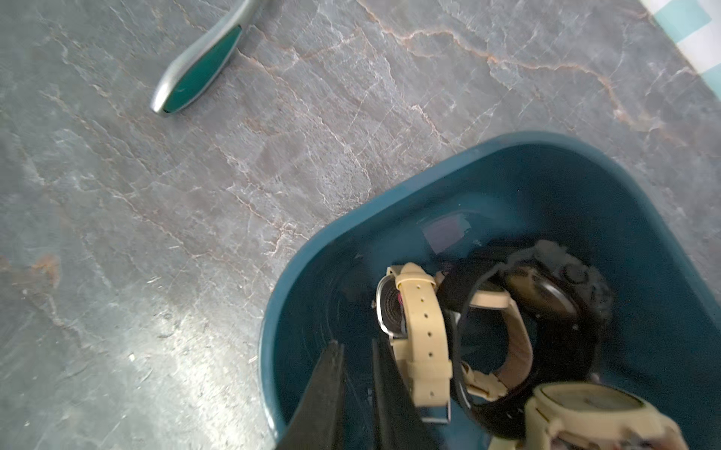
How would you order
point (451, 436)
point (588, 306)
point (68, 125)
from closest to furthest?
1. point (588, 306)
2. point (451, 436)
3. point (68, 125)

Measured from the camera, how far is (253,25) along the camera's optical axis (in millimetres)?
180

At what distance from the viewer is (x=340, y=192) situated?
0.542 ft

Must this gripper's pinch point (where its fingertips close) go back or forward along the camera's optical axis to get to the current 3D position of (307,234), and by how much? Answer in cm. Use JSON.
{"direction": "forward", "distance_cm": 6.5}

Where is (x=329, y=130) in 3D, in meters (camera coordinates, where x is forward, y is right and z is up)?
(0.171, -0.017, 0.056)

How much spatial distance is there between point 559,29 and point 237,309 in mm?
291

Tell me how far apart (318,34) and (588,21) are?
203mm

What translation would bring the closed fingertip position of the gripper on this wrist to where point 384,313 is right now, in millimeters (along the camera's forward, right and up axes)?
(23, 13, 10)

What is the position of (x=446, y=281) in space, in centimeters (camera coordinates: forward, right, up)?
(12.2, 4.4, -2.8)

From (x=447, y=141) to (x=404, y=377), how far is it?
13.7cm

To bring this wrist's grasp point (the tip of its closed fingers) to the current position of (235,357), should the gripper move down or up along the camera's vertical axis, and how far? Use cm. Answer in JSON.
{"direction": "down", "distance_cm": 2.6}

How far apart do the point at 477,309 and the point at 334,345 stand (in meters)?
0.104

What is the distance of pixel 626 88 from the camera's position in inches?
7.19

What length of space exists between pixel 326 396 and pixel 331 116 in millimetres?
152

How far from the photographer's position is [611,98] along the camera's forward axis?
0.181m

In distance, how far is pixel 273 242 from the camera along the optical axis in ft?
0.522

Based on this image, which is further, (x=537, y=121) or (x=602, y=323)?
(x=537, y=121)

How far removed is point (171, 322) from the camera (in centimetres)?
15.1

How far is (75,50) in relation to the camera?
17.3cm

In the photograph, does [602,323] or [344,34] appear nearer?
[602,323]

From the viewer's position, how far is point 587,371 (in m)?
0.114

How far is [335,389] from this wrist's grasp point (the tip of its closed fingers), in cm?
2.7

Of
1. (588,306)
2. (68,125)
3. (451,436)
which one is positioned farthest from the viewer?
(68,125)

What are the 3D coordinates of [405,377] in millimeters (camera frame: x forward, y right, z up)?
(102, 20, -59)

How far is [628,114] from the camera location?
18.0 cm

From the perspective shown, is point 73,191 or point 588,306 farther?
point 73,191

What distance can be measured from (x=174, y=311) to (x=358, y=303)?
0.363ft
